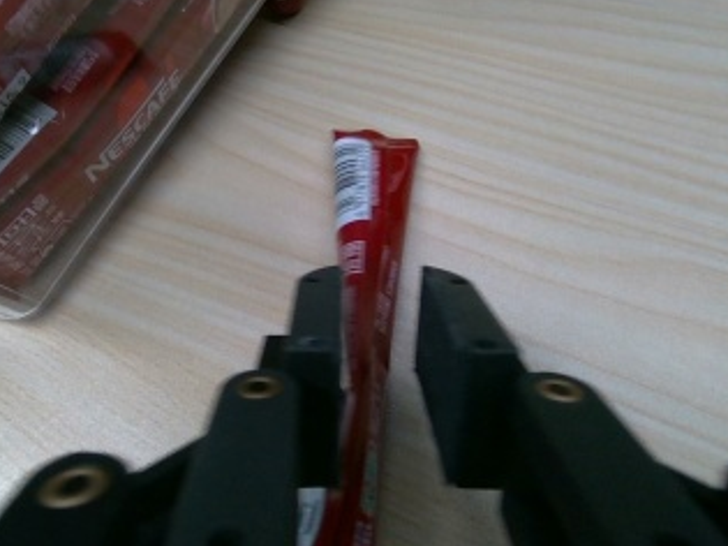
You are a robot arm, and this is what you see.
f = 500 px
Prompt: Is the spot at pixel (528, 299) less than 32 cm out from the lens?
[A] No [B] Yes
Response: B

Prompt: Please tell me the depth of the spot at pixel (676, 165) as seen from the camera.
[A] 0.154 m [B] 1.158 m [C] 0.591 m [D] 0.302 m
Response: A

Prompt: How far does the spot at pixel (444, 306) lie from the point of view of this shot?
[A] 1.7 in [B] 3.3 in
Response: B

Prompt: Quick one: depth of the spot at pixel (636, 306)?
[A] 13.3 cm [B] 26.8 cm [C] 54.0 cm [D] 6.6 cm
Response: A

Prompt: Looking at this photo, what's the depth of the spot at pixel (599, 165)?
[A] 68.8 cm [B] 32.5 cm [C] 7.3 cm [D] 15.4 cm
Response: D

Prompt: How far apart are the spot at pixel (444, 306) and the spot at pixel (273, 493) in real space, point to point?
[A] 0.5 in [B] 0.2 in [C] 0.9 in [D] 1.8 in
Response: D

